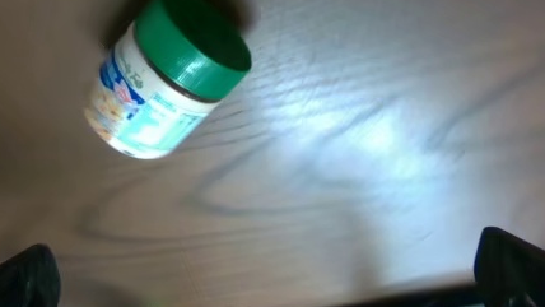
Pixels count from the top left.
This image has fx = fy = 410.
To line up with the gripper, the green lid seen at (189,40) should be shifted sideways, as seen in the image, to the right.
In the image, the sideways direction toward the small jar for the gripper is left.
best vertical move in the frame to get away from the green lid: down
